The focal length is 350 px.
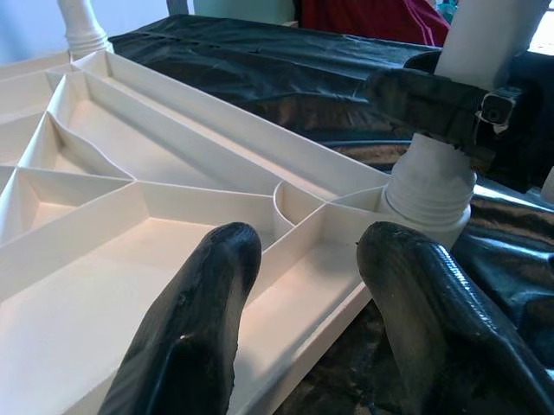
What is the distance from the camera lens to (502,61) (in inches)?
5.74

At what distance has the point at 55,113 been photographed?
0.274 m

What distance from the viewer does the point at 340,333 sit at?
161 millimetres

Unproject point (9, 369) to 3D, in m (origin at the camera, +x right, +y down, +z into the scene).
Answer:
(-0.111, 0.065, 0.140)

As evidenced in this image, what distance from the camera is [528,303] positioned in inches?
7.22

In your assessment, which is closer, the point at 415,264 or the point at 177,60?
the point at 415,264

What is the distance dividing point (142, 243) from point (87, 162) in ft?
0.316

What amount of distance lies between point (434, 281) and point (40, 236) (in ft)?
0.586

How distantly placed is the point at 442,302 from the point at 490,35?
13.0 cm

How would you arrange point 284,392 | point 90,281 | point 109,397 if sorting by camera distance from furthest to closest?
point 90,281 → point 284,392 → point 109,397

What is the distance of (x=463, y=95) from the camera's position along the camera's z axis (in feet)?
0.475

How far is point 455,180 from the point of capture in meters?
0.182

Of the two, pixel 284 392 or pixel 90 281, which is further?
pixel 90 281

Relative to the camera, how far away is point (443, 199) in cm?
18.7

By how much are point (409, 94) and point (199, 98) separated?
19.4cm

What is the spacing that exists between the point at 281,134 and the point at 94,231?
0.447 feet

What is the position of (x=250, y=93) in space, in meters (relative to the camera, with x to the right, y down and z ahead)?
(-0.035, -0.118, 0.365)

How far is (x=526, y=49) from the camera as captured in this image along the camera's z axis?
0.145 m

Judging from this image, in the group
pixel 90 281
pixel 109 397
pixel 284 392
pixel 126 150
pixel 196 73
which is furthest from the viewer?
pixel 196 73

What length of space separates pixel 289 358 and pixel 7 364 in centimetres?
11.5

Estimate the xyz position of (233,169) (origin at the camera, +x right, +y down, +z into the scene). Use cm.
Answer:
(-3.4, -2.5, 23.5)

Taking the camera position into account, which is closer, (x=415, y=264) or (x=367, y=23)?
(x=415, y=264)

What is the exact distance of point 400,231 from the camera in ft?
0.283
